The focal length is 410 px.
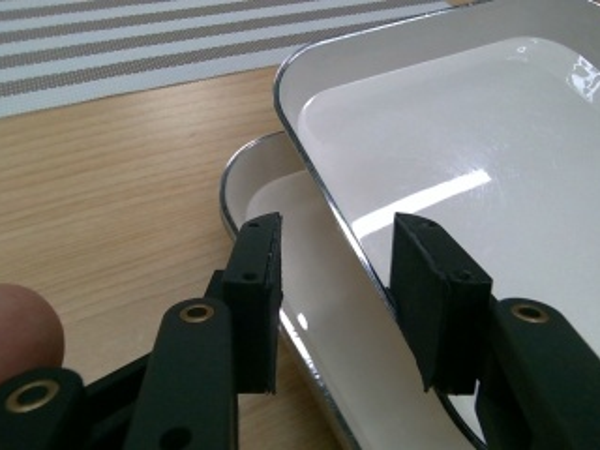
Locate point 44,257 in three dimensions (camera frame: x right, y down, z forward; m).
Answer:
(-0.092, 0.012, 0.146)

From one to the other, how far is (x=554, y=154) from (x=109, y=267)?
0.19 meters

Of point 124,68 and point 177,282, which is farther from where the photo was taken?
point 124,68

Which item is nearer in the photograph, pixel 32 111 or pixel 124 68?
pixel 32 111

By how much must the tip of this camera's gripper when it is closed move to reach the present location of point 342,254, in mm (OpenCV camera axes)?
(6, 3, 38)

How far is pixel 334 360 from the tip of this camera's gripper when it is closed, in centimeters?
4.2

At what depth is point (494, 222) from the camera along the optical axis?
0.16 meters

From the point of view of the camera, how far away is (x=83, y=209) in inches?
6.26

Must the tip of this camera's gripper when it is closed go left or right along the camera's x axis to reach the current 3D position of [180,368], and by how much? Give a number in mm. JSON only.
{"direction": "left", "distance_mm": 27}

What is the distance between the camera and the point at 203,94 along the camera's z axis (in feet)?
0.67

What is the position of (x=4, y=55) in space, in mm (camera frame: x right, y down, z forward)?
(-150, -86, 207)

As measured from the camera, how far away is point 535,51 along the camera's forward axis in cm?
20.5

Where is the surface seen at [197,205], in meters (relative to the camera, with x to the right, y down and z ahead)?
(-0.042, -0.008, 0.166)

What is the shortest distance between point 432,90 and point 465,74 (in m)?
0.02

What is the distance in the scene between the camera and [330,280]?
147mm

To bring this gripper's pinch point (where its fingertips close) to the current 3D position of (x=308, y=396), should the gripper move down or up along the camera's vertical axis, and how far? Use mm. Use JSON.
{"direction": "down", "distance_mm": 47}

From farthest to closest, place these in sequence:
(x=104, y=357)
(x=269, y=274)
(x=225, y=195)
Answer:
1. (x=225, y=195)
2. (x=104, y=357)
3. (x=269, y=274)

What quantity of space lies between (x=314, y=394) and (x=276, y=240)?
59 millimetres

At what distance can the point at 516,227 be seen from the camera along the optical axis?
16.2 centimetres

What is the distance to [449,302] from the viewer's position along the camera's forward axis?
0.07 metres

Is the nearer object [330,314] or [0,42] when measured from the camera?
[330,314]

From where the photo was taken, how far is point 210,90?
20.8 cm

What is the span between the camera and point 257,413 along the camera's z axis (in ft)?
0.41

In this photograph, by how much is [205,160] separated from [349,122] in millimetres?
66

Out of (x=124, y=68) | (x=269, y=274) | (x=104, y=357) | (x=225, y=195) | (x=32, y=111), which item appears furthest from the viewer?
(x=124, y=68)

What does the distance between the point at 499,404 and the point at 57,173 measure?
0.17m
